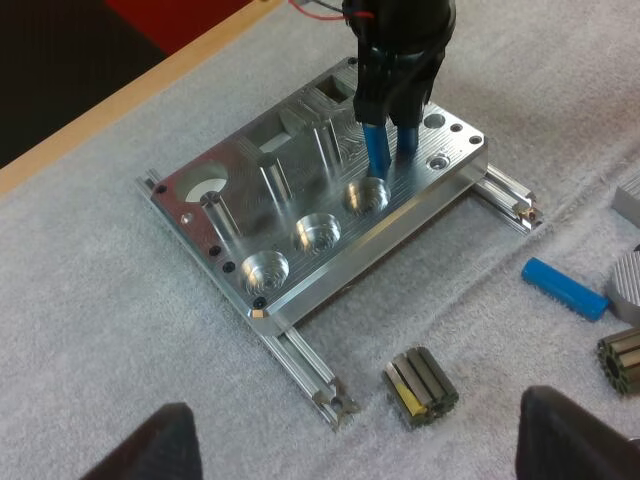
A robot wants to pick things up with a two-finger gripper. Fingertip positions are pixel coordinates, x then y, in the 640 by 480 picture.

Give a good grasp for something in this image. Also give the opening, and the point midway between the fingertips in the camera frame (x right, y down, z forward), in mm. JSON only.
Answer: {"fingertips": [[382, 412], [455, 370]], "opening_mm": 60, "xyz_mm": [61, 98, 427]}

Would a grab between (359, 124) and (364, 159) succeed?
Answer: No

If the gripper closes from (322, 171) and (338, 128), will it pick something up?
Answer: Yes

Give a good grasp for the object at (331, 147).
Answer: [[319, 166], [336, 133]]

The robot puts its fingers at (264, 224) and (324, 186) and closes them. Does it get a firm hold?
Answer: No

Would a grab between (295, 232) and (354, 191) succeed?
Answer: No

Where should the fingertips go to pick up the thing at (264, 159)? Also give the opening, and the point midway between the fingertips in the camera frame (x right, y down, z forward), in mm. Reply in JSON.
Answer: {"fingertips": [[256, 194], [299, 176]], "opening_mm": 37, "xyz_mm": [-43, -52, 486]}

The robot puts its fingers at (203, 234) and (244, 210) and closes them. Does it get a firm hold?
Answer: Yes

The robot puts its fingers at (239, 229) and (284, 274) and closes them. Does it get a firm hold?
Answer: No

